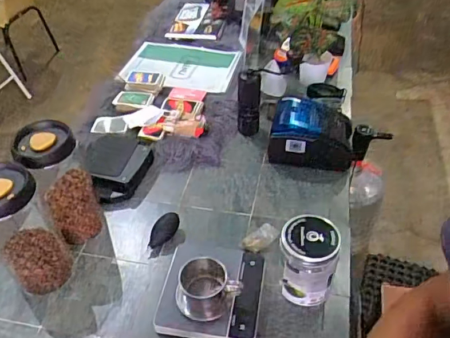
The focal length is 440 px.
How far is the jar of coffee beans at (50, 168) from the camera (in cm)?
78.3
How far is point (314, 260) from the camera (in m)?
0.662
